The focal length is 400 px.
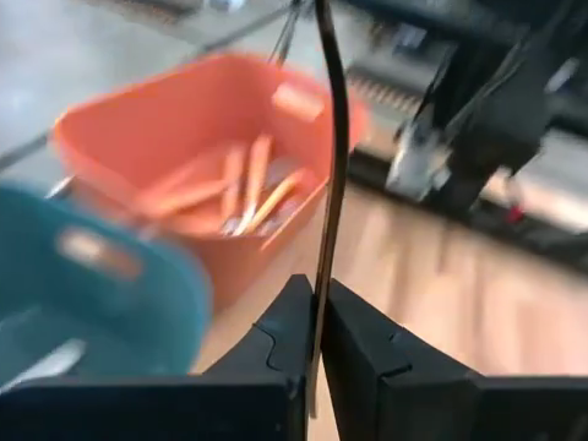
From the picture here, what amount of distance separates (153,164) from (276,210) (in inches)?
5.47

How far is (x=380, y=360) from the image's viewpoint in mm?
63

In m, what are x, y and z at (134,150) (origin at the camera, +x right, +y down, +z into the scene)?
(-0.153, -0.067, 0.374)

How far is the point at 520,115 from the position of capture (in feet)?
1.368

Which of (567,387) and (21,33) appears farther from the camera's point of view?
(21,33)

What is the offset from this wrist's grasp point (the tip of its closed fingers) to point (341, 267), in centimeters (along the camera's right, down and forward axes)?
(4.2, 2.9, 30.4)

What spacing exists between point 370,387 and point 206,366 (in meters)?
0.269

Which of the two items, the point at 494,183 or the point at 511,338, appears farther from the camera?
the point at 494,183

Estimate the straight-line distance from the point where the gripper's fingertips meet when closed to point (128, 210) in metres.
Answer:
0.189

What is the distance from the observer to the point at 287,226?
1.089ft

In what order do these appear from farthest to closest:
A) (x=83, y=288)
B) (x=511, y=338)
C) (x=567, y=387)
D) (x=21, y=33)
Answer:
(x=21, y=33), (x=511, y=338), (x=83, y=288), (x=567, y=387)

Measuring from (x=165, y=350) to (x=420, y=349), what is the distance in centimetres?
24.2

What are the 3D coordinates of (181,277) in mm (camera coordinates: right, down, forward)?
(-65, 33, 227)

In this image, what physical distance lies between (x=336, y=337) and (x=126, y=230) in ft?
0.604

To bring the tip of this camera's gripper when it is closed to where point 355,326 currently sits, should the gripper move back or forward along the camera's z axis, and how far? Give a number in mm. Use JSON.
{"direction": "back", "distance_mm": 34}

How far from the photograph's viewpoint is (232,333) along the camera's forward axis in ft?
1.084

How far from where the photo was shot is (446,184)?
49.3 cm

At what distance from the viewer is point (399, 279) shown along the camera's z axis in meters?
0.420

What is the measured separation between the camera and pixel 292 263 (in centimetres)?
40.1

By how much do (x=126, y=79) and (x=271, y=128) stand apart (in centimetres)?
208.8

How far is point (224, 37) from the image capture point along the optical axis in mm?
2895

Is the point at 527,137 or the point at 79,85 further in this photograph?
the point at 79,85

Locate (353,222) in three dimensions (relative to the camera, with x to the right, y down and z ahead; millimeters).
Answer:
(69, 2, 470)

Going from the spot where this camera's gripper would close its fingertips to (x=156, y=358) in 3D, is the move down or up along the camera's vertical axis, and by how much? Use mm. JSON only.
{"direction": "down", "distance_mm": 80}

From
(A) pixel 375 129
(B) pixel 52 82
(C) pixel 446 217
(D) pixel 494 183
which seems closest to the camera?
(C) pixel 446 217

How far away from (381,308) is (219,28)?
3.091 metres

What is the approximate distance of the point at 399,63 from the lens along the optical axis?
10.696ft
